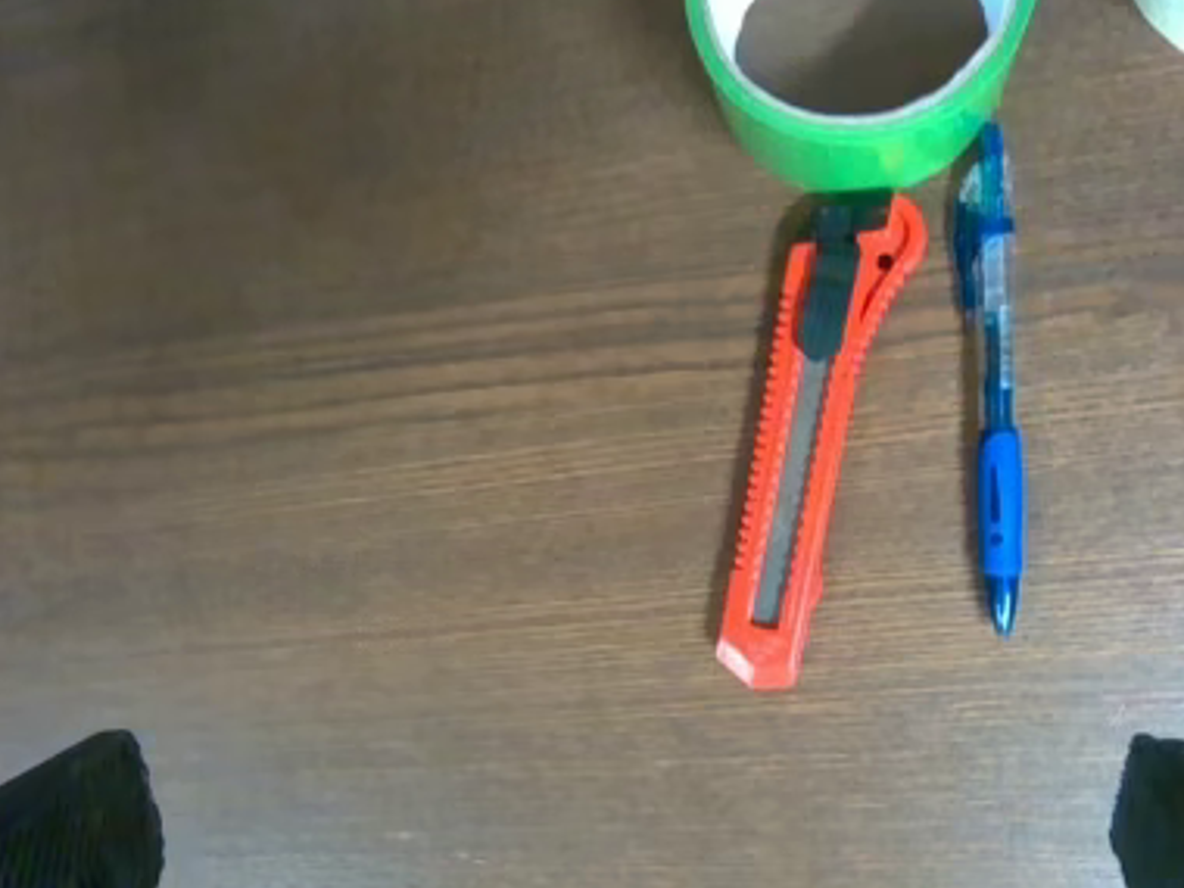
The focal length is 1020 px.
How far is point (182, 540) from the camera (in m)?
0.35
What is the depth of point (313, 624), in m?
0.33
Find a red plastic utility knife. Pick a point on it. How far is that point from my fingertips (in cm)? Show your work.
Where the fingertips would meet: at (643, 786), depth ≈ 9.5 cm
Red plastic utility knife: at (858, 257), depth ≈ 29.2 cm
Forward = object depth − fingertip depth = 29.2 − 9.5 = 19.7 cm
Right of the fingertips ≈ 6.2 cm
Down from the fingertips ≈ -8.0 cm
Total distance = √(forward² + right² + down²) = √(19.7² + 6.2² + (-8.0)²) = 22.1 cm
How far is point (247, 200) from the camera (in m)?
0.35
